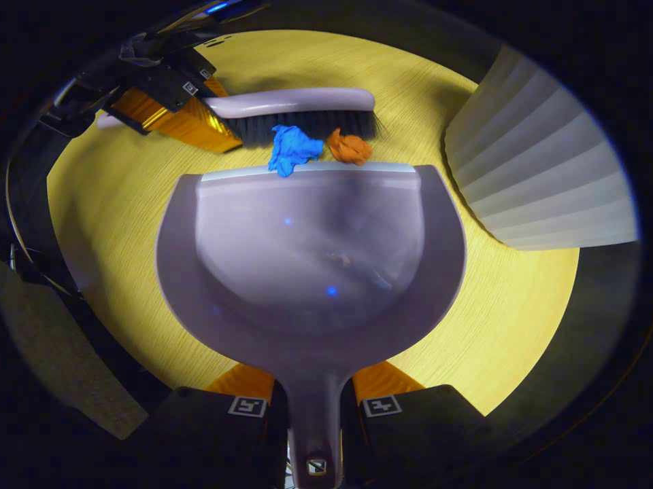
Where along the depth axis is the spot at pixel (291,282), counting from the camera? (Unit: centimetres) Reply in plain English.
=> The spot at pixel (291,282) is at a depth of 15.1 cm.
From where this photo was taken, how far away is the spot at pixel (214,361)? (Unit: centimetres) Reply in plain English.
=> The estimated depth of the spot at pixel (214,361) from the camera is 15.1 cm.
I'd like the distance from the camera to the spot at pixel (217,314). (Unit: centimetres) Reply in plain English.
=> The distance between the lens and the spot at pixel (217,314) is 12.5 cm.
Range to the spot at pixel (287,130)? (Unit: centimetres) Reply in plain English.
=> The spot at pixel (287,130) sits 14.9 cm from the camera.
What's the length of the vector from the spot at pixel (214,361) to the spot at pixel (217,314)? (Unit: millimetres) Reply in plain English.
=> The Euclidean distance from the spot at pixel (214,361) to the spot at pixel (217,314) measures 78 mm.
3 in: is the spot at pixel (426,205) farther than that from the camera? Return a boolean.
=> true
